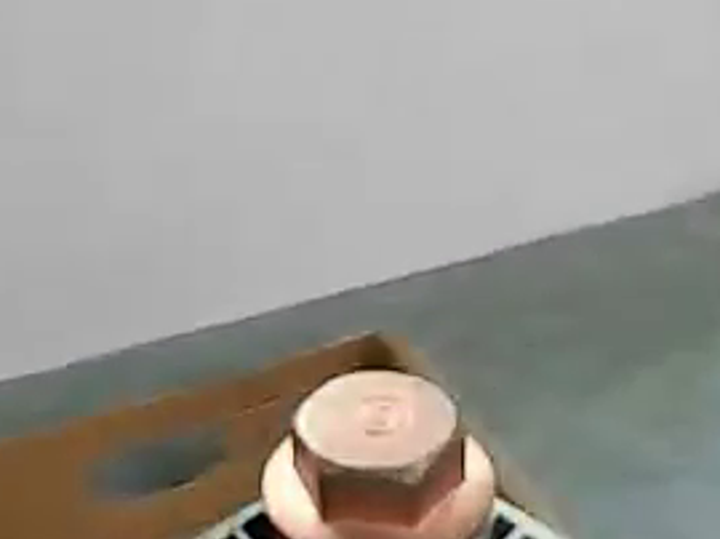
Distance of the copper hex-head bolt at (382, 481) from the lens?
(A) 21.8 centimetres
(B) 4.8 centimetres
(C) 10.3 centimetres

C

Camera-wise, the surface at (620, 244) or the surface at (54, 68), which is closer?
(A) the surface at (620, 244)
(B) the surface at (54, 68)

B

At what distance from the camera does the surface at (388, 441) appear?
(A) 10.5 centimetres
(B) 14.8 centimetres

A

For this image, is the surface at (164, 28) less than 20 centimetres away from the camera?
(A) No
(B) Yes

A

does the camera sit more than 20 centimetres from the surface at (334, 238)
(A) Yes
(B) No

A

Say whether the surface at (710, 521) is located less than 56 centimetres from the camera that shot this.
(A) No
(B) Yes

B

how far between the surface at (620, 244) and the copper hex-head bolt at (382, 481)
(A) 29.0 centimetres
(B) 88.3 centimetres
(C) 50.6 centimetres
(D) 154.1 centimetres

C

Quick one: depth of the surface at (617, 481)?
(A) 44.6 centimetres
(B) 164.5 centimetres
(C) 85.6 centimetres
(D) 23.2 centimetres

A

